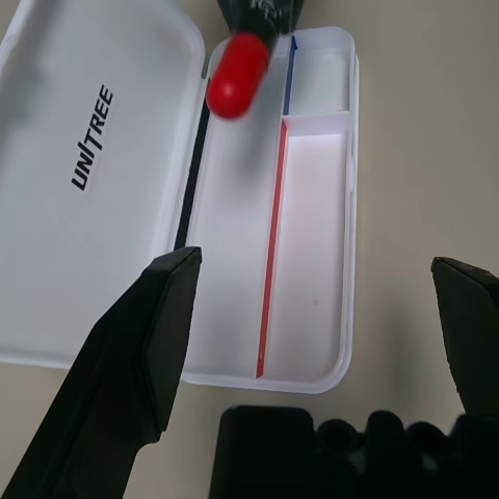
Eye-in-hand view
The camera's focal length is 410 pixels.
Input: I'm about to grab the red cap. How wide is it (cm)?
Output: 1.5 cm
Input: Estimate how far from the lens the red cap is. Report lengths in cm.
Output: 14.4 cm
